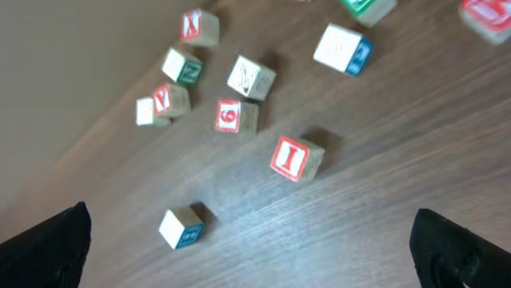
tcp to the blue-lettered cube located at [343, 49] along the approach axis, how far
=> 18.8 centimeters.
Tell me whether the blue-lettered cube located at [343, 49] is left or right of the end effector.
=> Right.
